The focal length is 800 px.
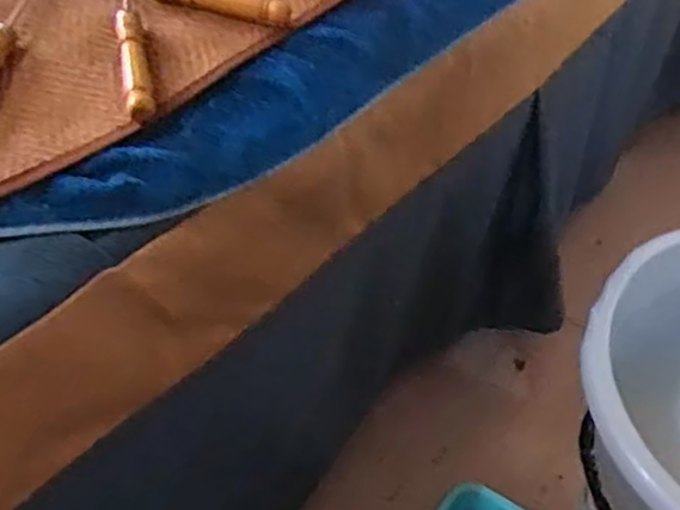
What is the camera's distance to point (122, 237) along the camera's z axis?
46.4 cm

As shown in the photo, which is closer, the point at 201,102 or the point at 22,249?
the point at 22,249

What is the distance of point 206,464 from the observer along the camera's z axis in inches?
26.61

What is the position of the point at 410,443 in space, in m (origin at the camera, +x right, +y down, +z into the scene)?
(0.091, 0.239, 1.008)

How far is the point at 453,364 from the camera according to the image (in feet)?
3.503

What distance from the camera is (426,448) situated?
1.012 metres

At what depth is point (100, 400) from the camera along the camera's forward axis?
0.506 meters

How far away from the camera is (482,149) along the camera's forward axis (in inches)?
30.55

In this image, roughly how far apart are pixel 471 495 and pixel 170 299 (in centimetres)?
41.5

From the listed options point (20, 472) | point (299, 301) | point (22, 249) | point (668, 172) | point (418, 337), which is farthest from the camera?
point (668, 172)

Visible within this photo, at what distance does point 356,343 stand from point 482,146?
0.231 metres

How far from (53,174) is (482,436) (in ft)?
2.368

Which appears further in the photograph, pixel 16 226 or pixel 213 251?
pixel 213 251

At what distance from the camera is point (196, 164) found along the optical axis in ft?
1.631

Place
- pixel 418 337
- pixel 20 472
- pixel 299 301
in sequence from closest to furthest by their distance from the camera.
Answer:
pixel 20 472 → pixel 299 301 → pixel 418 337

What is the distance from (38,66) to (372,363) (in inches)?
19.11

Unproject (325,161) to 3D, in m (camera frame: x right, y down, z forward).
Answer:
(-0.009, -0.063, 0.546)

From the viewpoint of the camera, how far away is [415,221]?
76.6cm

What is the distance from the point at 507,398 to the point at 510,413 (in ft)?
0.071

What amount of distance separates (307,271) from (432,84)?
0.171m

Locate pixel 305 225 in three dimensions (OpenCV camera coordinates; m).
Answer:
(-0.023, -0.021, 0.567)

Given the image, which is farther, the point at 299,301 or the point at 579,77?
the point at 579,77

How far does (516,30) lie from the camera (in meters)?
0.678
